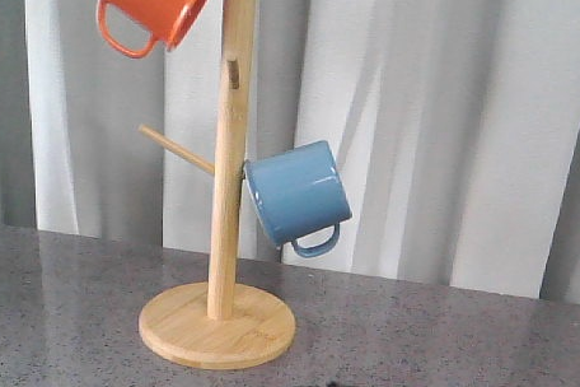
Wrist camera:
### With the gripper fingers opening to 200 mm, is the cup too wide to fit between them?
A: Yes
B: No
B: No

### Down or up in the picture: which way must the wooden mug tree go to end up at the cup?
A: up
B: down
A: up

